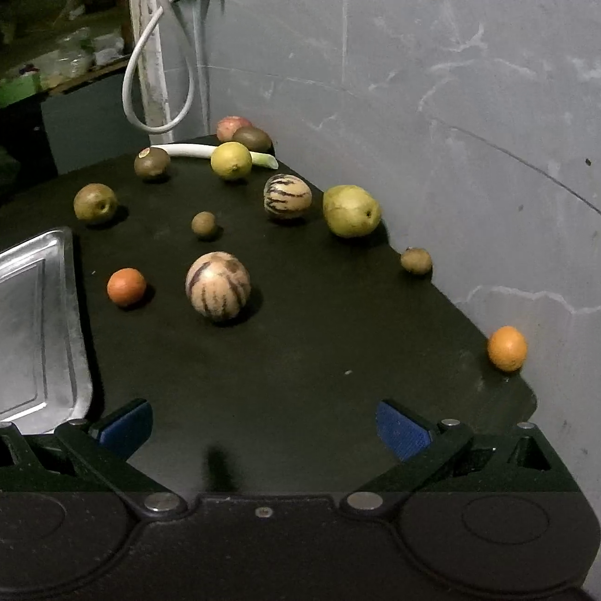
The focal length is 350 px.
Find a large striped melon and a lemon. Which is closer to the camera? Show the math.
Large striped melon: at (217, 286), depth ≈ 24.9 cm
Lemon: at (231, 159), depth ≈ 42.5 cm
Compare the depths: 24.9 < 42.5
Answer: large striped melon
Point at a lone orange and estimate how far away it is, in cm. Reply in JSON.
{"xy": [506, 348], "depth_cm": 21.3}
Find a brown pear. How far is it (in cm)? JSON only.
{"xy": [95, 202], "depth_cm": 36.5}
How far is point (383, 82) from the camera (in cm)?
26.0
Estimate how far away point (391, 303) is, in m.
0.286
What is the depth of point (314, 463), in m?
0.195
